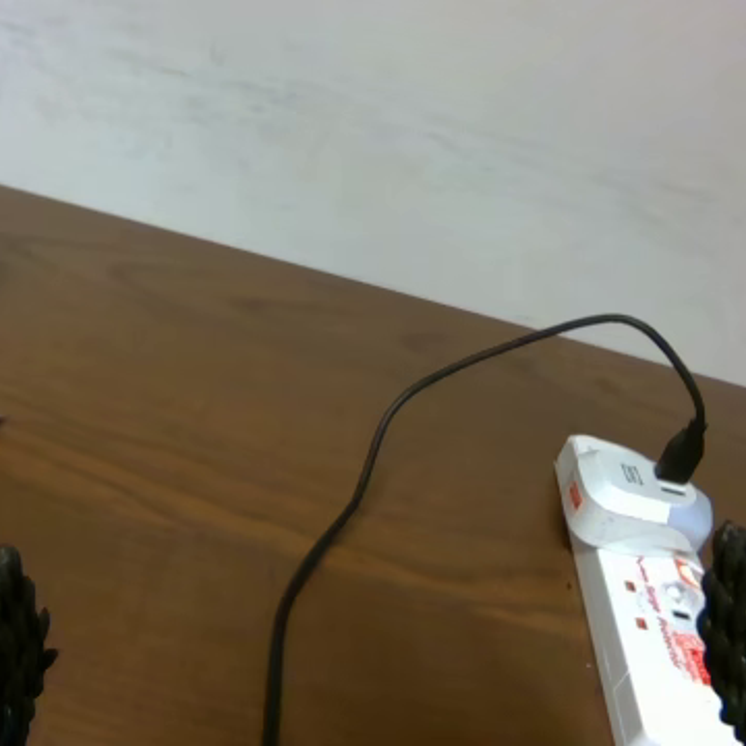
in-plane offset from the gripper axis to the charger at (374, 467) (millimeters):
9 right, then 144 down
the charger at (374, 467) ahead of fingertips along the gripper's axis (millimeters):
263
